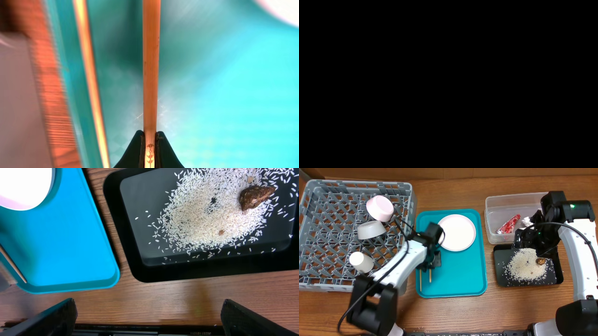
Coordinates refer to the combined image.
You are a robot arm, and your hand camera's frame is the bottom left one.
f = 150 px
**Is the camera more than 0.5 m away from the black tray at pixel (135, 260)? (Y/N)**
N.

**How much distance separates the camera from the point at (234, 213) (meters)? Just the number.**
0.231

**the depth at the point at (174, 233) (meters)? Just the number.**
0.264

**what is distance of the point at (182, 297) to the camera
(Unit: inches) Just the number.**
12.9

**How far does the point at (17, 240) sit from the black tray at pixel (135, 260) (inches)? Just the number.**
11.0

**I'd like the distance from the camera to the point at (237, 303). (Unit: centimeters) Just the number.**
8.3

